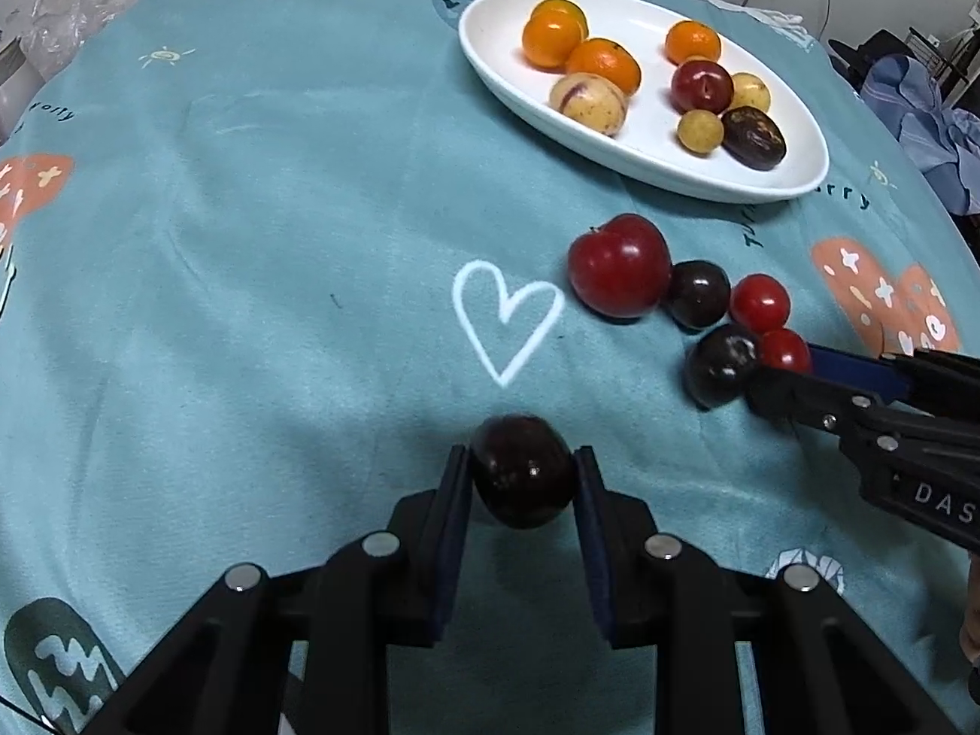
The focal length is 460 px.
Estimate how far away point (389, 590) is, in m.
0.068
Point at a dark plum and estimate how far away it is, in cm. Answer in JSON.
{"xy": [522, 481], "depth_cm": 10.6}
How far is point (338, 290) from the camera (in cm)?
16.4
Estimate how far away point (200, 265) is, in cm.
15.6
